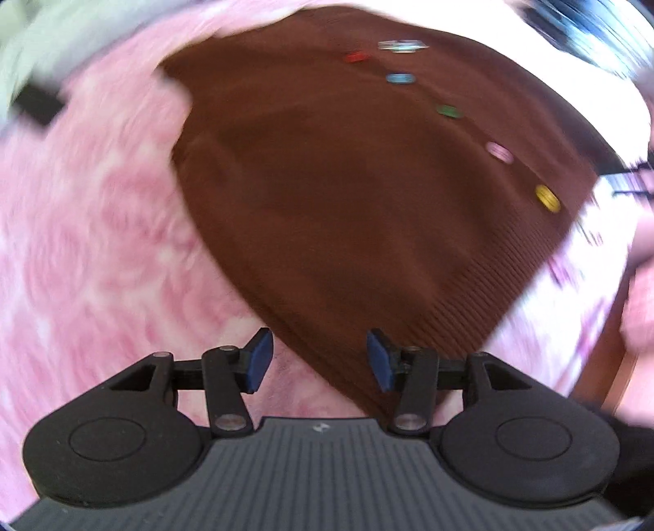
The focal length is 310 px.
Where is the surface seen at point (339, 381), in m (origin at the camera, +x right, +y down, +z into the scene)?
(0.011, 0.063, 0.162)

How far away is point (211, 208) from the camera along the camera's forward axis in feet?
0.68

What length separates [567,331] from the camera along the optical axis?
0.586 feet

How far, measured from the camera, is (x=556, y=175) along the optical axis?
223 millimetres

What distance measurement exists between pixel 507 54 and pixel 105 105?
60.9 centimetres

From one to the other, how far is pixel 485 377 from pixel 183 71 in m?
0.41

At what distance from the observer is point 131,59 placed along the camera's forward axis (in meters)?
0.32

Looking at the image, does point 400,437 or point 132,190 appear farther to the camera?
point 132,190

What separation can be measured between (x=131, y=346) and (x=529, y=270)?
28.6 cm

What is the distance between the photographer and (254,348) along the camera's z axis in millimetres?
109

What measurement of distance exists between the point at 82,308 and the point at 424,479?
0.791ft

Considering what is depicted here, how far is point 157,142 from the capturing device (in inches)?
9.59

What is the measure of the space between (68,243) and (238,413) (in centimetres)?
25.0

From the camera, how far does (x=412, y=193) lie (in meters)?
0.21

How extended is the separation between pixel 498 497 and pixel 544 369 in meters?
0.19

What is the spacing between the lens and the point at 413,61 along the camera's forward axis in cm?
28.2

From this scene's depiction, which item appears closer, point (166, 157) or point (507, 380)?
point (507, 380)

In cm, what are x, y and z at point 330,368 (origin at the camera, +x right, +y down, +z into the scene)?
(0.6, 5.6, 16.3)

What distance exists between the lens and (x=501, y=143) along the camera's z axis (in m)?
0.23

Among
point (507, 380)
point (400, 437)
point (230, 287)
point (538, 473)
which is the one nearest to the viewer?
point (538, 473)

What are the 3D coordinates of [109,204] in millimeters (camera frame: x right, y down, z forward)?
(-183, -55, 215)

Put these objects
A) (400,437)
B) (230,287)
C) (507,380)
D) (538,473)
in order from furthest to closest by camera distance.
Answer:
(230,287)
(507,380)
(400,437)
(538,473)

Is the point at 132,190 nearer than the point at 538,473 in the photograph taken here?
No
